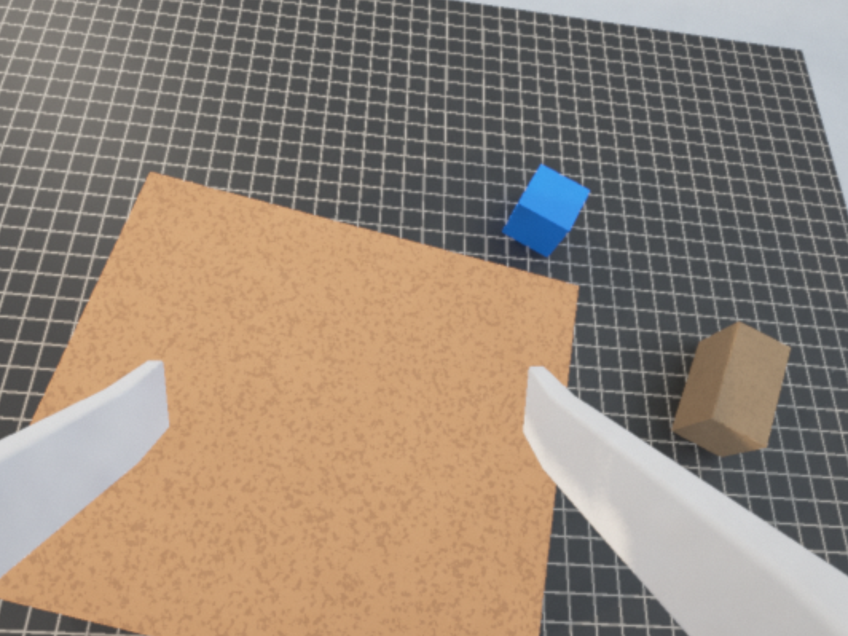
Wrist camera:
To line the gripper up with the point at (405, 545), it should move 19 mm right and 83 mm down.
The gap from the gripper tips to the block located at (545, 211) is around 250 mm.
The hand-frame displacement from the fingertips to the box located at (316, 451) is 18 mm left, 52 mm down and 66 mm forward.
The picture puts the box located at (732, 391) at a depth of 326 mm.
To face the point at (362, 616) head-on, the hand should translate 2 mm right and 102 mm down.
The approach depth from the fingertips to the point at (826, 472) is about 176 mm.
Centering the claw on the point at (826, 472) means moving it 288 mm right and 124 mm down.
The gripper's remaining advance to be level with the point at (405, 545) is 49 mm.
